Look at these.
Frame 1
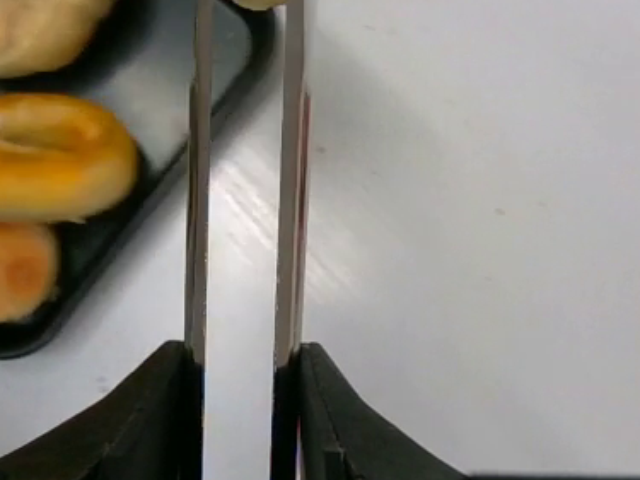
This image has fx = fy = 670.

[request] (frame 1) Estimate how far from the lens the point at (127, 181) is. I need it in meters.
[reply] about 0.311 m
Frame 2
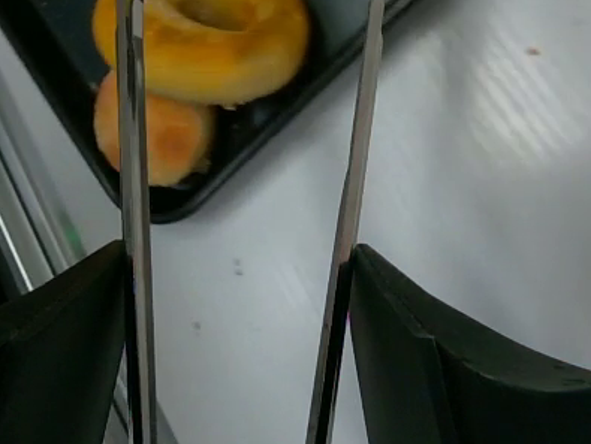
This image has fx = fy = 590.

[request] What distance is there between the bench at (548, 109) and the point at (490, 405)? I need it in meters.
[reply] about 0.208 m
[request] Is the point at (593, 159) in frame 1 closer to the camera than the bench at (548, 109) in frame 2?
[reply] no
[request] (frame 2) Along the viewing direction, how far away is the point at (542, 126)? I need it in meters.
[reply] about 0.239 m
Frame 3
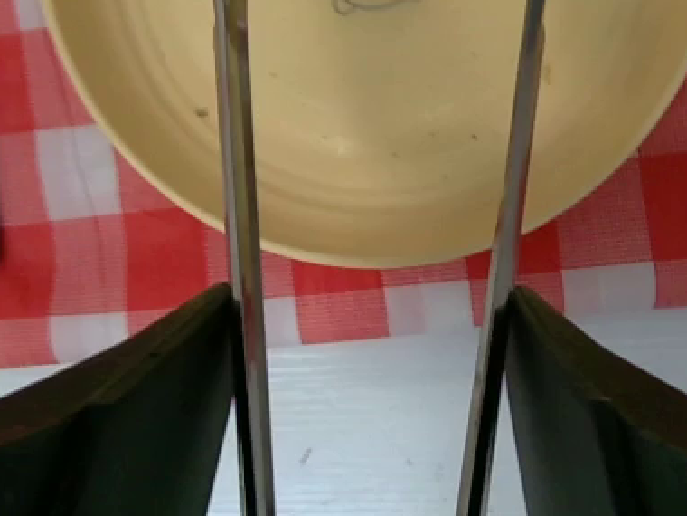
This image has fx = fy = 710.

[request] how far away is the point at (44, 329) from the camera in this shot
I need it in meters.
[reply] about 0.247 m
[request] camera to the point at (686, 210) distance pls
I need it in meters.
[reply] about 0.214 m
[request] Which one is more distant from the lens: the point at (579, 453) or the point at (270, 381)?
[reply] the point at (270, 381)
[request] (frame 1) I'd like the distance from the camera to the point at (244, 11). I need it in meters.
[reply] about 0.355 m
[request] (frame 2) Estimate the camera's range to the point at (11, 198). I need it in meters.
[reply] about 0.354 m
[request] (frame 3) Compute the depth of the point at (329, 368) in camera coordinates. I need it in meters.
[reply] about 0.248 m
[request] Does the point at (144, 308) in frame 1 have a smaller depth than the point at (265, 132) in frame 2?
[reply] no
